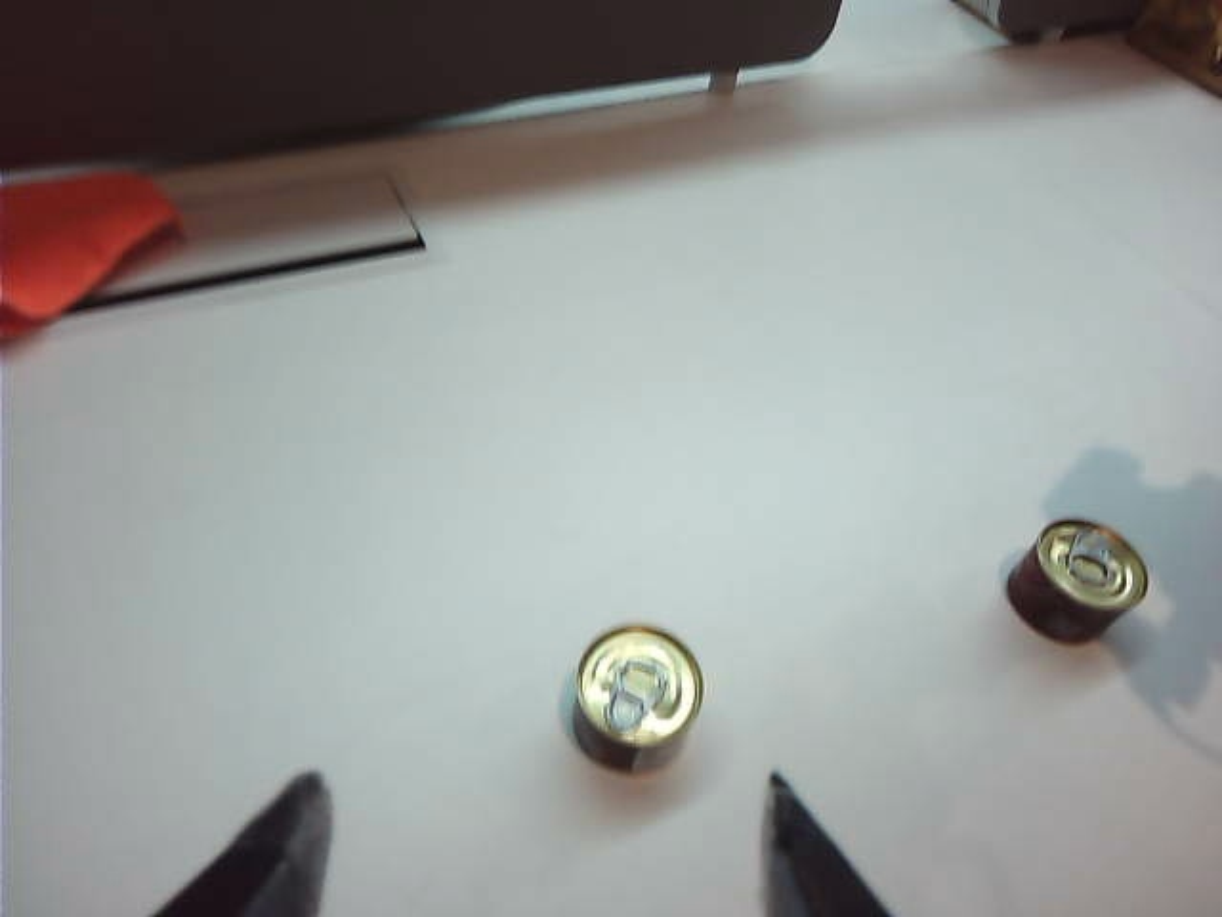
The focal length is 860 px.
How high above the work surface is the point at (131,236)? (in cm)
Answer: Its height is 1.8 centimeters.
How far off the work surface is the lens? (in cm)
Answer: The camera is at 37.3 centimeters.
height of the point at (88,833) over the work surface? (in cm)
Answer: Its height is 0.0 centimeters.
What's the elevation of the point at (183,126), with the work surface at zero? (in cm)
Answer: Its height is 3.8 centimeters.
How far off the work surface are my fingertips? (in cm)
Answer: The tips are 27.5 centimeters up.
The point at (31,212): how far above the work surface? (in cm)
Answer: It's 1.9 centimeters up.
